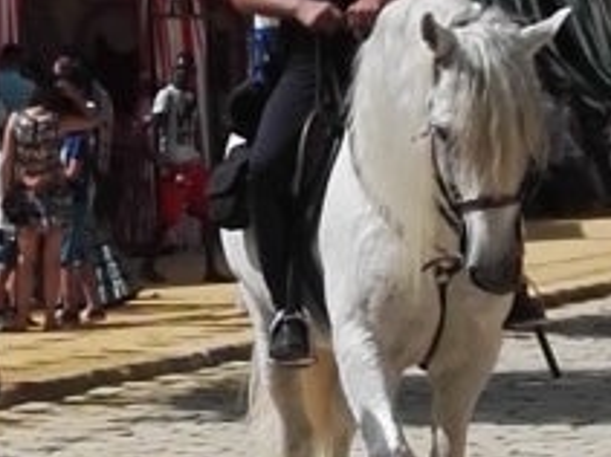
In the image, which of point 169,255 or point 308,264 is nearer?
point 308,264

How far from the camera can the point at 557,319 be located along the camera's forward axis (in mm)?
23764

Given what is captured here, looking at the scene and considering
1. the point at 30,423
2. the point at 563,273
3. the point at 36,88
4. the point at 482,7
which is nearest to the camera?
the point at 482,7

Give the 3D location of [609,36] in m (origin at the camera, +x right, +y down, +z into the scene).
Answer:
(3.85, -2.45, 41.68)

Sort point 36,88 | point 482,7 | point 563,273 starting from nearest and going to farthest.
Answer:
point 482,7 → point 36,88 → point 563,273

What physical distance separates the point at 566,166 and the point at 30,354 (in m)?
9.58

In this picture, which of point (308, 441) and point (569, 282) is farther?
point (569, 282)

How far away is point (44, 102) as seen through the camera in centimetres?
2235

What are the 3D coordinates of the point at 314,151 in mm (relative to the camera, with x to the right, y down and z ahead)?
(26, -234, 9932)

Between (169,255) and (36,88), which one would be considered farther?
(169,255)

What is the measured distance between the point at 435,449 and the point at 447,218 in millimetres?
955

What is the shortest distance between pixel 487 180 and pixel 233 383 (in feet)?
35.2

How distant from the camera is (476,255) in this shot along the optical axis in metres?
8.68

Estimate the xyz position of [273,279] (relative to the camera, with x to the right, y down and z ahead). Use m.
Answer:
(-0.10, 0.16, 10.10)

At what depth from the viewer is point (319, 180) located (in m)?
9.86

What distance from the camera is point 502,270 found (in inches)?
342

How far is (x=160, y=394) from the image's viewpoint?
18.7 metres

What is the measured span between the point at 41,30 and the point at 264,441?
20.4 meters

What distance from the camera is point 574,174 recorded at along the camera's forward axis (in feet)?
46.4

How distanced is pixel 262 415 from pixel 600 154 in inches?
1065

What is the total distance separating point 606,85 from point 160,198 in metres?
13.0

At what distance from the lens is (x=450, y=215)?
8.99m

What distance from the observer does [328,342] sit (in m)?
10.2
